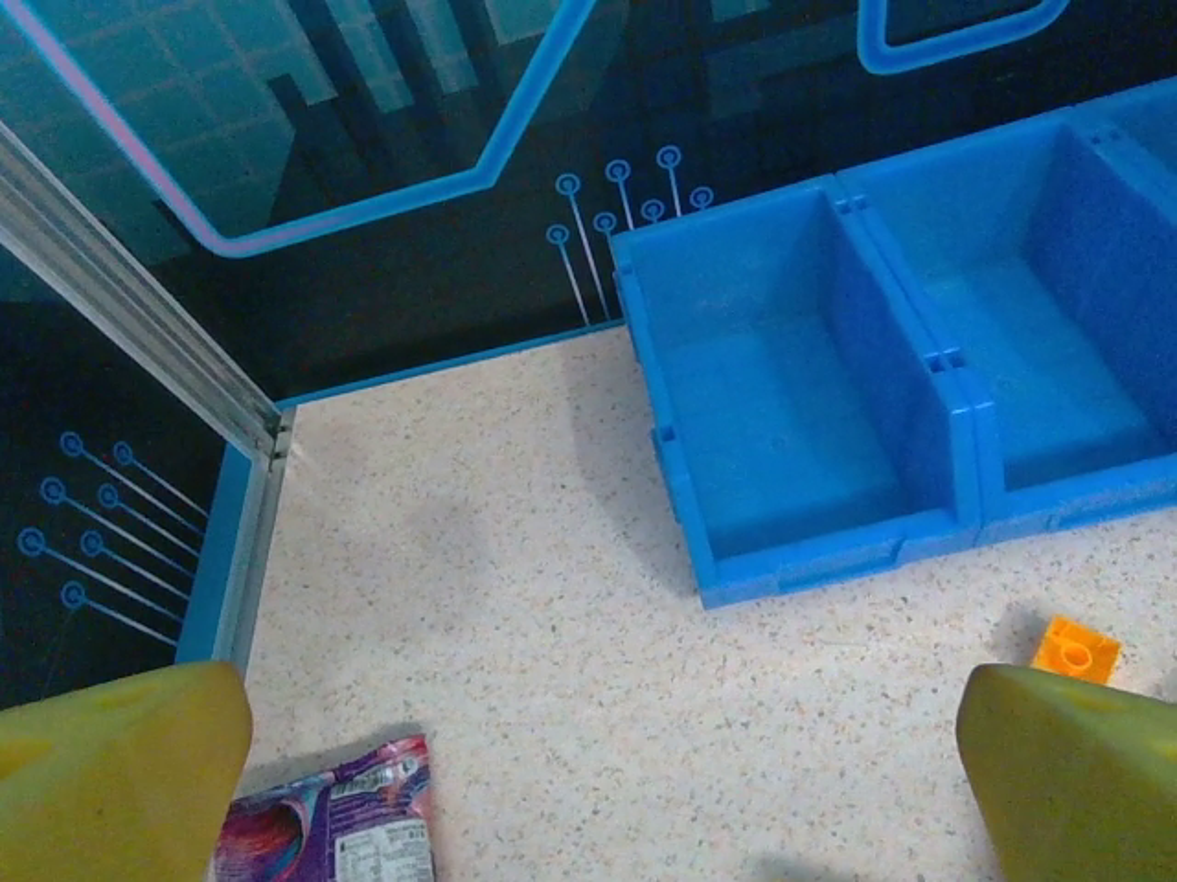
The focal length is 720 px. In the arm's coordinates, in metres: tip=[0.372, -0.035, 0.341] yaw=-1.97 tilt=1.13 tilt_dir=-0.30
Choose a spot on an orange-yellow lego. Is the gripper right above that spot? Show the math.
Orange-yellow lego: pixel (1073, 651)
Where the gripper would land: below the image
Error right in the image ≈ 0.182 m
Error up in the image ≈ 0.105 m
Image right, in the arm's axes = (cos(yaw), sin(yaw)) = (cos(-1.97), sin(-1.97)) = (-0.389, -0.921)
Image up, in the arm's axes = (-sin(yaw), cos(yaw)) = (0.921, -0.389)
Move = error right * image right + error up * image up = 0.182 * (-0.389, -0.921) + 0.105 * (0.921, -0.389) = (0.026, -0.208) m
Target = tip + move = (0.372, -0.035) + (0.026, -0.208) = (0.398, -0.243) m
Distance to move = sqrt(0.026^2 + (-0.208)^2) = 0.210 m
Lined up (within 0.02 m)? 0.210 >= 0.02, so no
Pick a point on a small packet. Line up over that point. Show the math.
Small packet: pixel (350, 822)
Where the gripper would land: below the image
Error right in the image ≈ -0.199 m
Error up in the image ≈ 0.035 m
Image right, in the arm's axes = (cos(yaw), sin(yaw)) = (cos(-1.97), sin(-1.97)) = (-0.389, -0.921)
Image up, in the arm's axes = (-sin(yaw), cos(yaw)) = (0.921, -0.389)
Move = error right * image right + error up * image up = -0.199 * (-0.389, -0.921) + 0.035 * (0.921, -0.389) = (0.110, 0.170) m
Target = tip + move = (0.372, -0.035) + (0.110, 0.170) = (0.482, 0.135) m
Distance to move = sqrt(0.110^2 + 0.170^2) = 0.202 m
Lined up already (within 0.02 m)? 0.202 >= 0.02, so no
